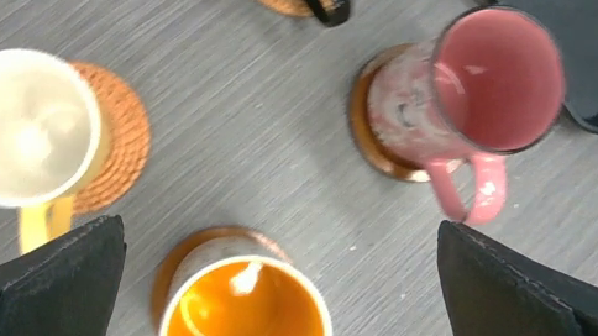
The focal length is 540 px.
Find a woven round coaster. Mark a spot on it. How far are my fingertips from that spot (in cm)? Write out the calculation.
Where the fingertips would meet: at (278, 225), depth ≈ 14.9 cm
Woven round coaster: at (122, 105), depth ≈ 38.4 cm
Ahead = object depth − fingertip depth = 38.4 − 14.9 = 23.5 cm
Right of the fingertips ≈ -11.6 cm
Down from the fingertips ≈ -5.8 cm
Straight-line distance = √(ahead² + right² + down²) = √(23.5² + (-11.6)² + (-5.8)²) = 26.8 cm
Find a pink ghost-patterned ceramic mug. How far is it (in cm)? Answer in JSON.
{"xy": [467, 93], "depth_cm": 40.5}
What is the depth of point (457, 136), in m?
0.299
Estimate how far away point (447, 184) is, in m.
0.364
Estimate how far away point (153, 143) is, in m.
0.392
